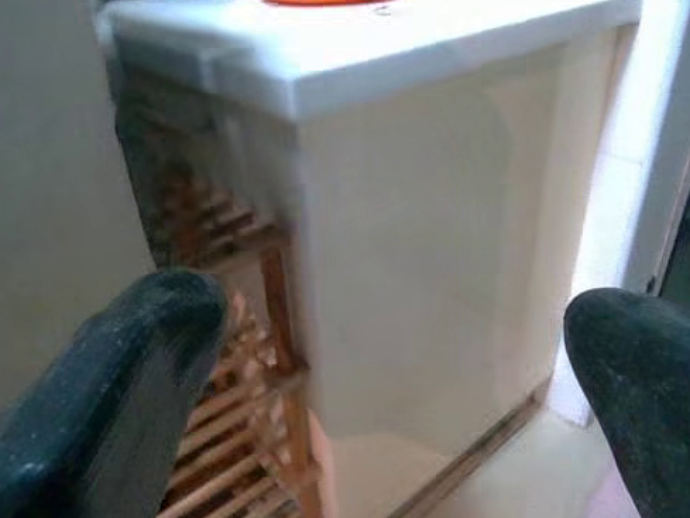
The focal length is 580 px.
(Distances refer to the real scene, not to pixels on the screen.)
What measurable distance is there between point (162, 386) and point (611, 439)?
0.224 feet

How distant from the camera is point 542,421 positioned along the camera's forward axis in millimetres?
1121

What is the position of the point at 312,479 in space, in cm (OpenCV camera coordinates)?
(-4.2, 28.5, 74.4)

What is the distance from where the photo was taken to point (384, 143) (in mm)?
516

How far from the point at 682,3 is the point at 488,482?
2.626 ft

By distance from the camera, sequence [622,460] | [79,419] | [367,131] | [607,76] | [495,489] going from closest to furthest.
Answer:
[79,419]
[622,460]
[367,131]
[607,76]
[495,489]

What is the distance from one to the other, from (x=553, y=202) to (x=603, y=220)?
0.472 feet

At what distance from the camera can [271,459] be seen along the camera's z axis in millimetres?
781

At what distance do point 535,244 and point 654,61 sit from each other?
288 millimetres

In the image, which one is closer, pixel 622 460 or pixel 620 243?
pixel 622 460

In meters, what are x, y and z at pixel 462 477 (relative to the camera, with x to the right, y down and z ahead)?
(0.208, 0.388, 1.016)

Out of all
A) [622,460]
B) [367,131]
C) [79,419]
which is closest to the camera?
[79,419]

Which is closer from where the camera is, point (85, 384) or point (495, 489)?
point (85, 384)

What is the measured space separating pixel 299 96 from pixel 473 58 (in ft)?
0.65

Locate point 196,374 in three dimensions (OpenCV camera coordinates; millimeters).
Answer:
(-24, 19, 95)

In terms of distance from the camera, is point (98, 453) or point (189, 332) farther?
point (189, 332)

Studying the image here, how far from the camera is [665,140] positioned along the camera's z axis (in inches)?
31.24

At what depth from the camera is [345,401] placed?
658mm

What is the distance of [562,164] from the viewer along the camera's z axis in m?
0.77

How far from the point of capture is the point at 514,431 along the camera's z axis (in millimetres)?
1097

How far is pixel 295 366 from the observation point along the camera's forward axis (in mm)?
638

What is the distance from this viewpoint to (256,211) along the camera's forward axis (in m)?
0.57

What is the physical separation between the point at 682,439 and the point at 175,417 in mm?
69
